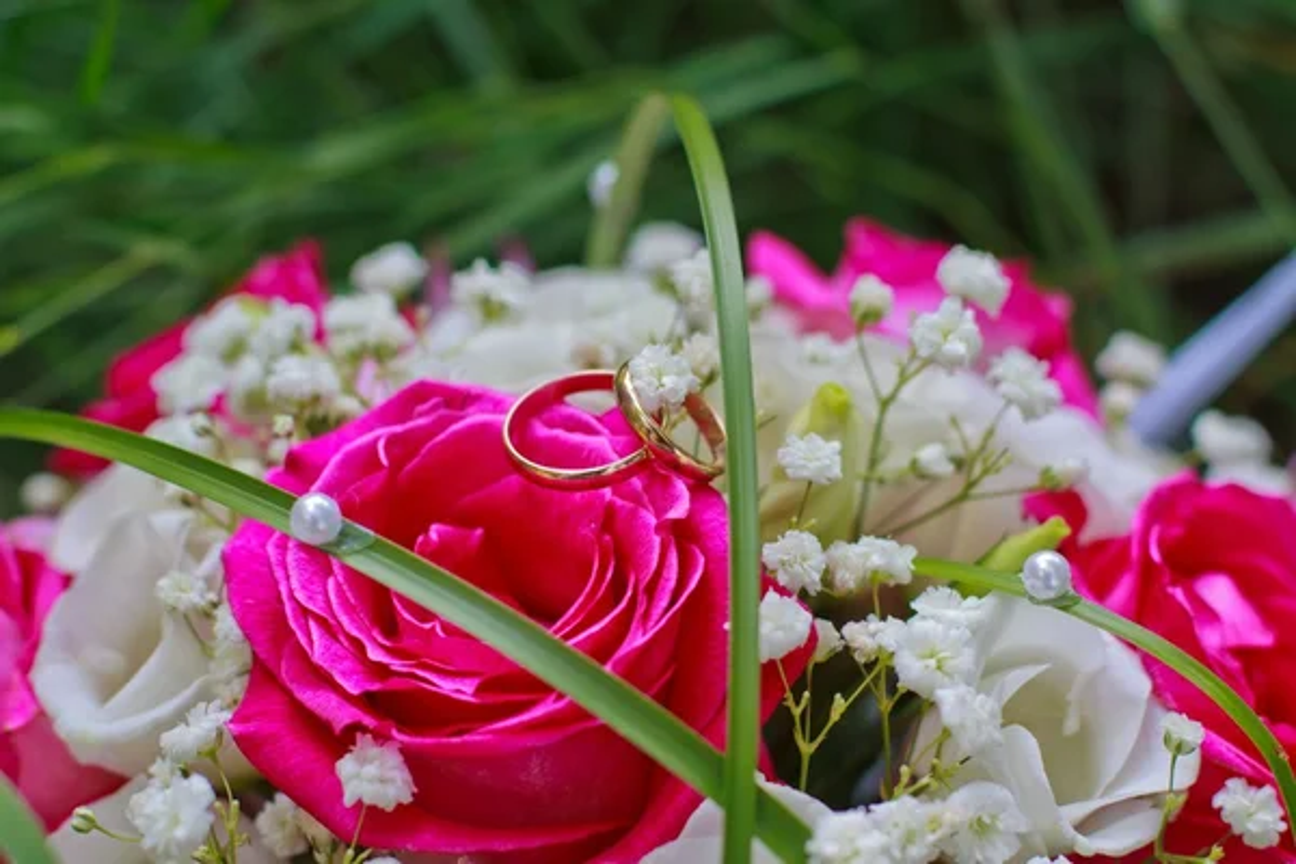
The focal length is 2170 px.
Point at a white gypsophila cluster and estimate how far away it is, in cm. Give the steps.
Location: (869, 564)
Edge pixels: (828, 567), (912, 560)
Size in the image = sqrt((912 - 828)**2 + (567 - 560)**2) = 84 px
Actual size ~ 1.2 cm
Distance from the camera = focal length * actual size / size in the image = 2170 * 1.2 / 84 = 31.0 cm
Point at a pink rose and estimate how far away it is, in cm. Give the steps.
Location: (916, 297)
Edge pixels: (748, 249), (1081, 361)
Size in the image = sqrt((1081 - 748)**2 + (361 - 249)**2) = 351 px
Actual size ~ 6.9 cm
Distance from the camera = focal length * actual size / size in the image = 2170 * 6.9 / 351 = 42.7 cm
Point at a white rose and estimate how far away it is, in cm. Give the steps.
Location: (122, 625)
Edge pixels: (111, 770), (132, 469)
Size in the image = sqrt((132 - 111)**2 + (770 - 469)**2) = 302 px
Actual size ~ 4.8 cm
Distance from the camera = focal length * actual size / size in the image = 2170 * 4.8 / 302 = 34.5 cm
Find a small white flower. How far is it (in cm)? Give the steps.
Location: (366, 327)
Edge pixels: (325, 318), (413, 333)
Size in the image = sqrt((413 - 325)**2 + (333 - 318)**2) = 89 px
Actual size ~ 1.5 cm
Distance from the camera = focal length * actual size / size in the image = 2170 * 1.5 / 89 = 36.6 cm
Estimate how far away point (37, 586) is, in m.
0.36
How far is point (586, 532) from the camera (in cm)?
31.3
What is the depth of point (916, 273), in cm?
42.6
